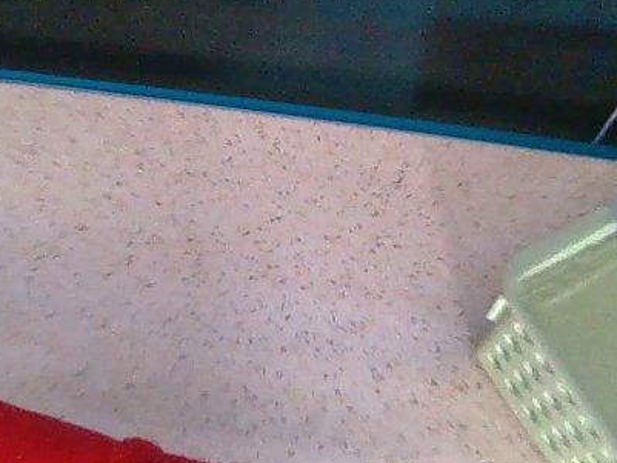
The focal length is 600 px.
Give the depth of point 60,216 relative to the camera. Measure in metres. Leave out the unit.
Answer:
0.349
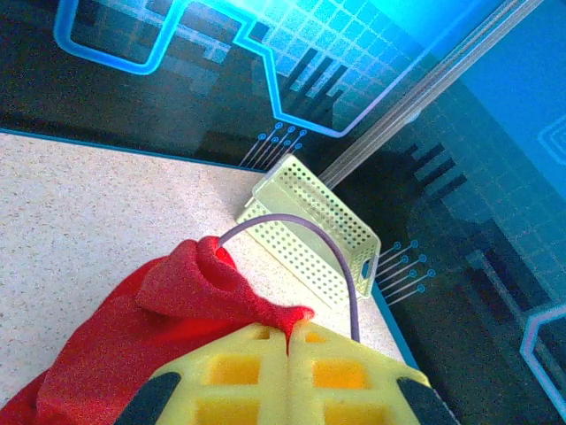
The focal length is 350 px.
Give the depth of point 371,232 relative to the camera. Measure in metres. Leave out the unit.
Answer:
0.789
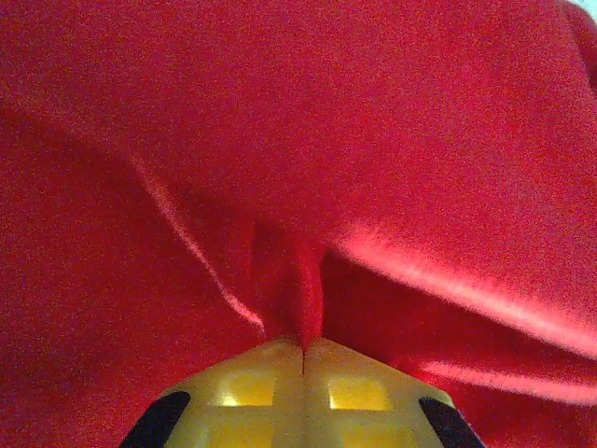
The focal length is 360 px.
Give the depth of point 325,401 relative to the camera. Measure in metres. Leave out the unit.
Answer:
0.063
